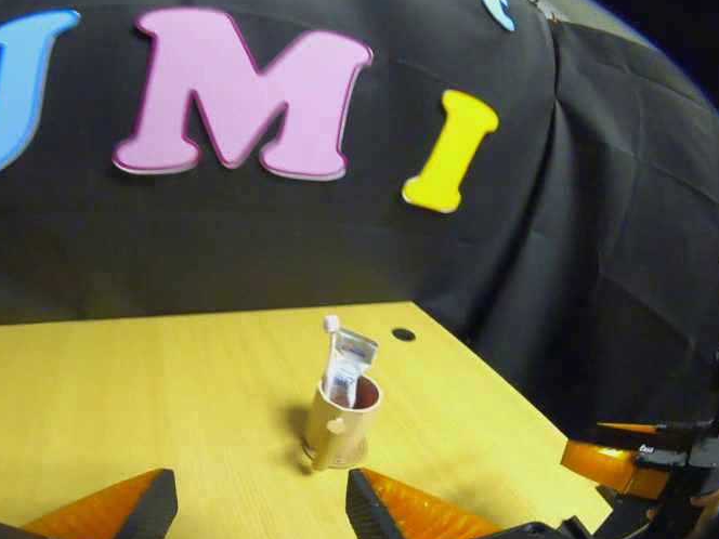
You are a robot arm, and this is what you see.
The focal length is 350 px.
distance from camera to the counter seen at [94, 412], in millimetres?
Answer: 314 mm
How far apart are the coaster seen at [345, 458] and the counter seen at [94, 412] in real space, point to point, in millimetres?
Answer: 345 mm
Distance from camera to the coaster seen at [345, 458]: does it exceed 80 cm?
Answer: no
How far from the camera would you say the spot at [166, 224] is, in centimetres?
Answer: 45.3 cm
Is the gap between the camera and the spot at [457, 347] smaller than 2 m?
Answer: yes
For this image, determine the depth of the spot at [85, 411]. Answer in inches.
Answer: 12.1 in
